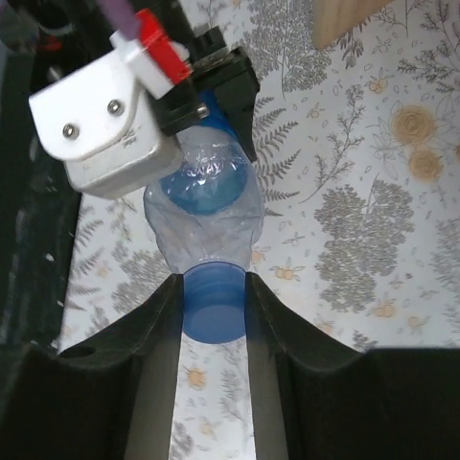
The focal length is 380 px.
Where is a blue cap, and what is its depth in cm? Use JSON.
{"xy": [214, 285], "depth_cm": 14.4}
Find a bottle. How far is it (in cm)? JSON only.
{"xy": [205, 208], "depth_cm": 17.6}
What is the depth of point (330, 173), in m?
0.370
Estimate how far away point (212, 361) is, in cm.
37.0
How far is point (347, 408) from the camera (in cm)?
4.2
